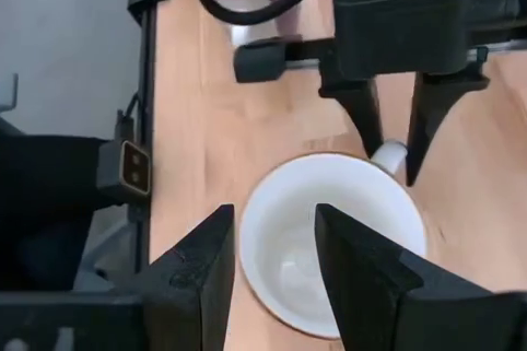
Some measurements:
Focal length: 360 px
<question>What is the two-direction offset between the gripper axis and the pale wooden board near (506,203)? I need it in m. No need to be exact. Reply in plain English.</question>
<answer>To center the pale wooden board near (506,203) on the tool axis, the gripper moves 0.19 m to the right and 0.07 m down.</answer>
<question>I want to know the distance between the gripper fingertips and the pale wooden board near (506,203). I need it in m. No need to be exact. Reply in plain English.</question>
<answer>Measured at the fingertips, my distance to the pale wooden board near (506,203) is 0.25 m.</answer>
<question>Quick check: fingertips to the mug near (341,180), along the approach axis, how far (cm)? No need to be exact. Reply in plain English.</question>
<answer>Along where the gripper points, the separation between its tips and the mug near (341,180) is 8 cm.</answer>
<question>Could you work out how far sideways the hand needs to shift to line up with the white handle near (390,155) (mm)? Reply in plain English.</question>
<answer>The lateral move that lines the hand up with the white handle near (390,155) is 75 mm to the right.</answer>
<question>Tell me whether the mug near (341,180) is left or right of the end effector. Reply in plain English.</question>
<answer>In the photo, the mug near (341,180) is found to the right of the gripper.</answer>
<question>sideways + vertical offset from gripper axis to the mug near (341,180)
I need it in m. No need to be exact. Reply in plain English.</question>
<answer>In gripper coordinates, pointing the fingers straight at the mug near (341,180) calls for a shift of 0.04 m to the right and 0.02 m down.</answer>
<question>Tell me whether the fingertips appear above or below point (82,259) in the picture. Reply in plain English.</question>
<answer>The fingertips appear above point (82,259) in the picture.</answer>
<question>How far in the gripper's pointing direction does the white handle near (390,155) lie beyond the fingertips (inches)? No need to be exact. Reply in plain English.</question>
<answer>Depth-wise, along the approach, the white handle near (390,155) lies in front of the fingers by 4 in.</answer>
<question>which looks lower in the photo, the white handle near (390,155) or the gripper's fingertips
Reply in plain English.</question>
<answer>In the photo, the gripper's fingertips appear lower than the white handle near (390,155).</answer>
